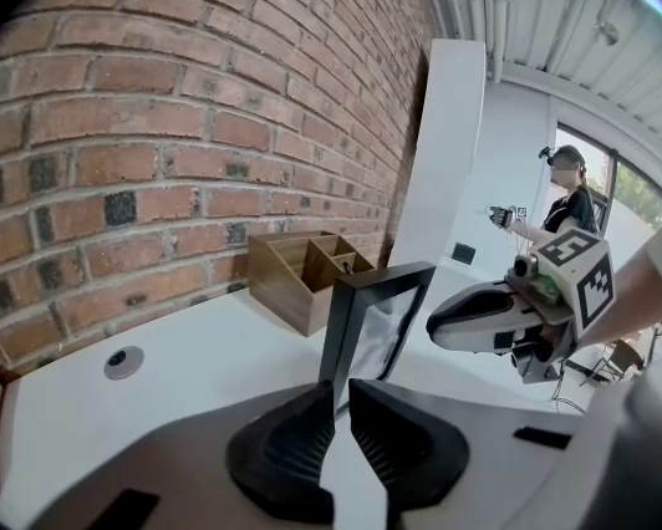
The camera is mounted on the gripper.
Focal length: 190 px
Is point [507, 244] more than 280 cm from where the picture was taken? no
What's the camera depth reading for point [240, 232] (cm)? 32.7 cm
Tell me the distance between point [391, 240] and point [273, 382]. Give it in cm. 102.0 cm
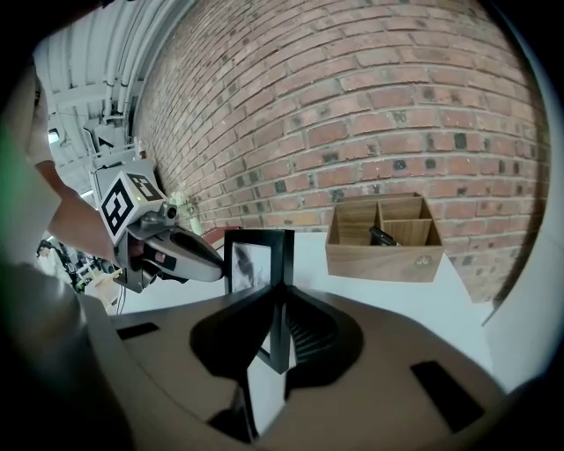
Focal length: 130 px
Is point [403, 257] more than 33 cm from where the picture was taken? no
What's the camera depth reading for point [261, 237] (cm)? 12.5 cm
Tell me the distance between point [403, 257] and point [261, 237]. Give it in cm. 20.9 cm
